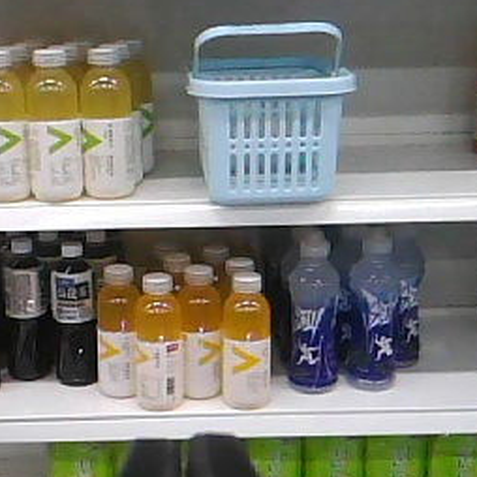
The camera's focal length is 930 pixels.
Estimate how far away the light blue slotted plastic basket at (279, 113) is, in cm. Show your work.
Physical span ~ 17.2 cm
Edges: (197, 117), (343, 111)
Apparent span = sqrt((343 - 197)**2 + (117 - 111)**2) = 146 px
Depth = focal length * physical span / apparent span = 930 * 17.2 / 146 = 109.6 cm
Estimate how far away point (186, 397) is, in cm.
128.6
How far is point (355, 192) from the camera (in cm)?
118.9
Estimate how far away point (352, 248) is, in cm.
130.9
